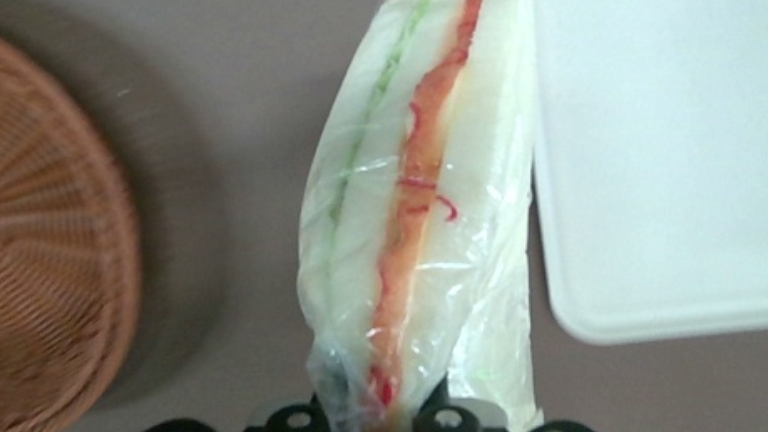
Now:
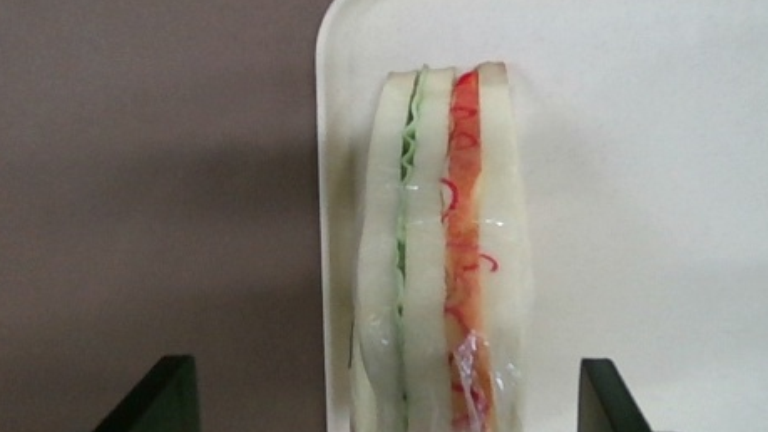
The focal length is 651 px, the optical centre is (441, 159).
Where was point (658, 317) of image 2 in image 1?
[760, 118]
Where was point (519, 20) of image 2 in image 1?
out of view
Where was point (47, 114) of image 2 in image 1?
[321, 45]
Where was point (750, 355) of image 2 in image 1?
out of view
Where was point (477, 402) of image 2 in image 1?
moved
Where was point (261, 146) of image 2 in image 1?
hidden
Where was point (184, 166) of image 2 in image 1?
hidden
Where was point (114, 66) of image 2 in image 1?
[364, 4]
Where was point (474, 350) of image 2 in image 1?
moved
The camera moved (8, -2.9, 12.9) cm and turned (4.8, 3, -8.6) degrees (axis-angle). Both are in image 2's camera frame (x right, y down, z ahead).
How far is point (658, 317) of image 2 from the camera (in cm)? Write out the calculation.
Same point in image 1: (760, 118)
Lens distortion: small
Corrected for the turn = (760, 118) rotated by (-4.8, -3, 8.6) degrees = (718, 217)
Parallax in y = 217 − 317 = -100 px
Pixels from centre = 217 − 159 = 58 px
Depth = (focal length × move down − pixels from centre × move ahead) / parallax = (651 × (-2.9) − 58 × 12.9) / (-100) = (-1887.9 − 748.2) / (-100) = -2636.1 / (-100) = 26.4 cm
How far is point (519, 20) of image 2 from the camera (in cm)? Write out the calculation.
Same point in image 1: out of view, so can't triangulate
Estimated depth ≈ 25.3 cm
